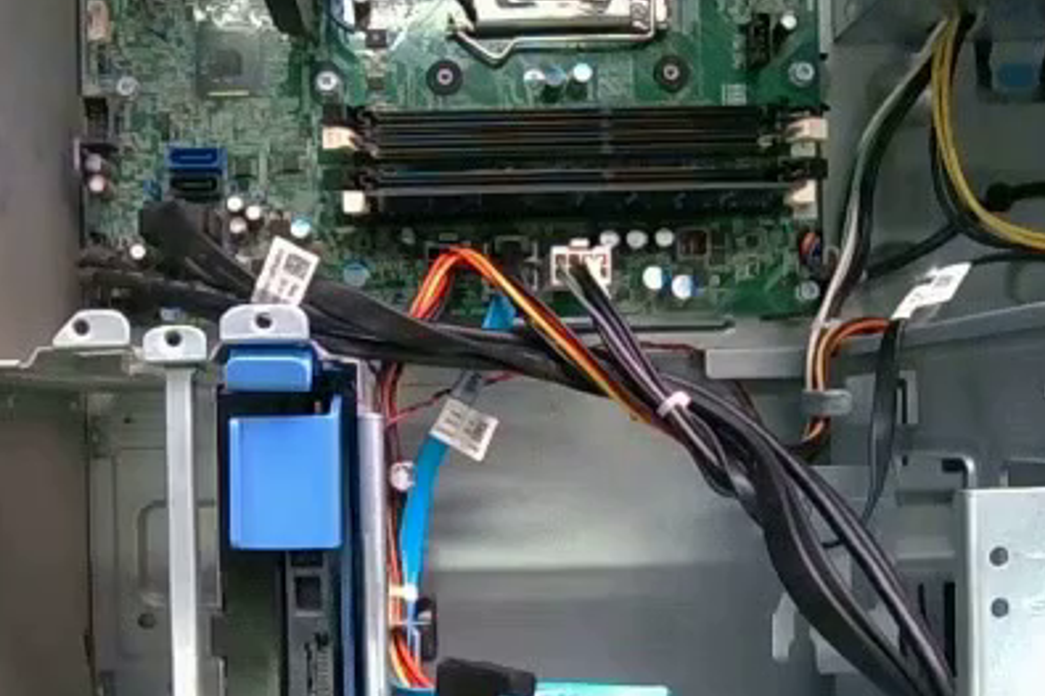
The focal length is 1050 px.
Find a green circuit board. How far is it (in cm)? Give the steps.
Pixel: (189, 59)
Edges: (83, 56), (818, 56)
Span in pixels = 818 − 83 = 735 px
Actual span ≈ 24.3 cm
Distance from the camera = focal length × actual span / span in pixels = 1050 × 24.3 / 735 = 34.7 cm
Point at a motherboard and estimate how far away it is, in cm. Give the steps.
Pixel: (400, 25)
Edges: (83, 56), (818, 56)
Span in pixels = 818 − 83 = 735 px
Actual span ≈ 24.3 cm
Distance from the camera = focal length × actual span / span in pixels = 1050 × 24.3 / 735 = 34.7 cm
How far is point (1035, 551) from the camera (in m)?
0.200
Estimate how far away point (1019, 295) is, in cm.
34.9
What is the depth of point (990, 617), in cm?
20.0
